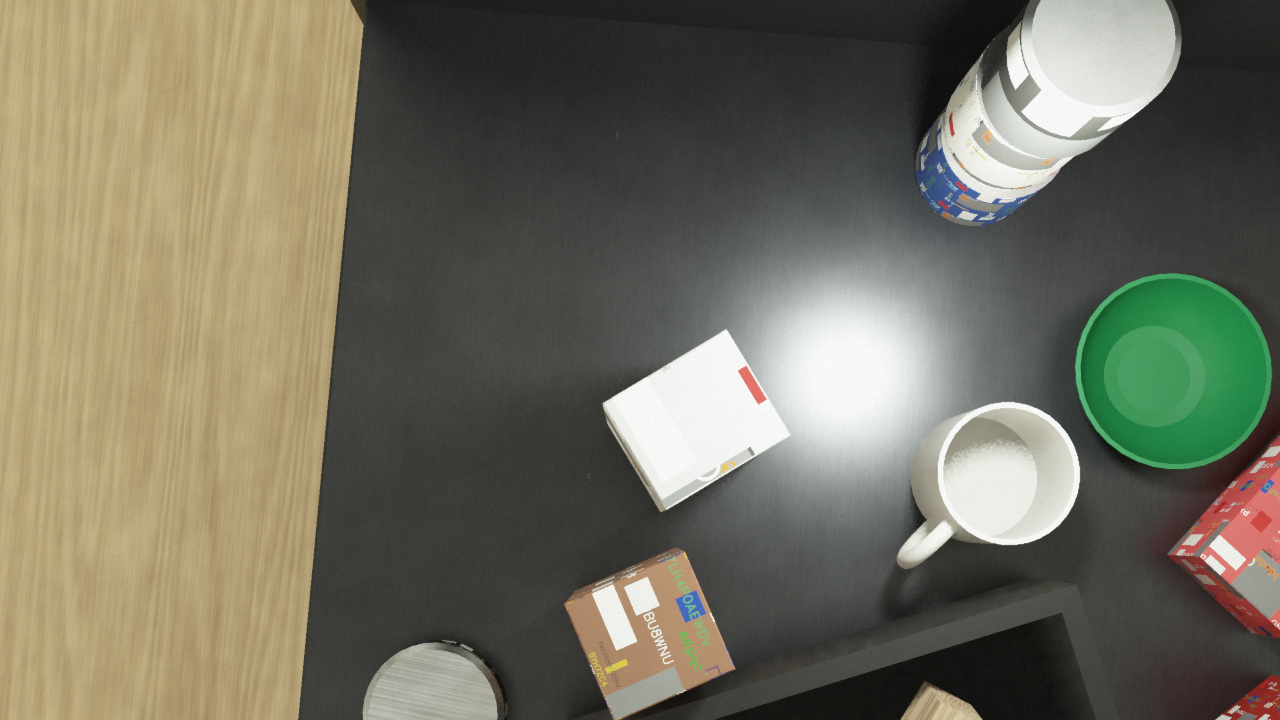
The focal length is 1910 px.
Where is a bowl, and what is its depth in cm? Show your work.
Pixel: (1173, 371)
Edges: (1087, 324), (1260, 417)
Size in pixels = √((1260 − 1087)² + (417 − 324)²) = 196 px
True size ≈ 11.6 cm
Depth = focal length × true size ÷ size in pixels = 1910 × 11.6 ÷ 196 = 113.0 cm
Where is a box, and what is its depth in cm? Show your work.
Pixel: (648, 633)
Edges: (621, 571), (674, 695)
Size in pixels = √((674 − 621)² + (695 − 571)²) = 135 px
True size ≈ 6.9 cm
Depth = focal length × true size ÷ size in pixels = 1910 × 6.9 ÷ 135 = 97.6 cm
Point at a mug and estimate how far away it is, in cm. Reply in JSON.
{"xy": [991, 479], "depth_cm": 118.6}
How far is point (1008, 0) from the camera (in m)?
1.101
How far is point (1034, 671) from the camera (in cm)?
117.7
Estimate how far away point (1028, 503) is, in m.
1.184
